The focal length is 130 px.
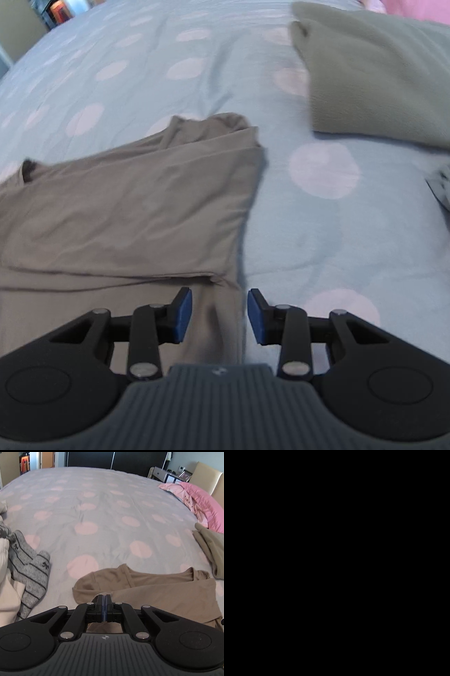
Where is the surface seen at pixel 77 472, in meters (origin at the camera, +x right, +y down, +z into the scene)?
(-0.265, -0.741, 0.816)

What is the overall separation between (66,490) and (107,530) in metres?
0.38

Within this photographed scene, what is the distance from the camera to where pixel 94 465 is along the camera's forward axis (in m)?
1.58

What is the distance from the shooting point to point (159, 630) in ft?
0.21

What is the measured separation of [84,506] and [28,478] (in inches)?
28.88

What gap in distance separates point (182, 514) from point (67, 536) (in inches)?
27.89

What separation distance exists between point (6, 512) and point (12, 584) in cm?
39.4

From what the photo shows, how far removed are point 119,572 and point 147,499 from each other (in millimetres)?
593

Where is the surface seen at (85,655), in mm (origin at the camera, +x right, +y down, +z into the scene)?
(-11, 40, 45)

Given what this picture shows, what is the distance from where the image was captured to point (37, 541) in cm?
31.3

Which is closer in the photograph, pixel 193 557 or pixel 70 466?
pixel 193 557

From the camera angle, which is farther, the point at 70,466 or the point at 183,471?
the point at 70,466

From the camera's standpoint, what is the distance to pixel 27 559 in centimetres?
27.0

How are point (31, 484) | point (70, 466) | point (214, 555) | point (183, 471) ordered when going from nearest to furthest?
point (214, 555) < point (31, 484) < point (183, 471) < point (70, 466)

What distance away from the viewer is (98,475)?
0.82m

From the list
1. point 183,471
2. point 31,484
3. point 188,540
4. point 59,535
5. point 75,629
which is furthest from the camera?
point 183,471

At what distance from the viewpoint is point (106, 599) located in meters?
0.12

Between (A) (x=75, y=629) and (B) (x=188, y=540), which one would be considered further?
(B) (x=188, y=540)

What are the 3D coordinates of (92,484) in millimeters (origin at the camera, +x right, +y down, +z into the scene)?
(-109, -478, 662)

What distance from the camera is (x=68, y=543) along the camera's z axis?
330 mm

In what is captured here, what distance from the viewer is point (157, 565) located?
1.154ft

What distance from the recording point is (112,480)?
2.580ft

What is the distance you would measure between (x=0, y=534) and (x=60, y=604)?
0.22 m
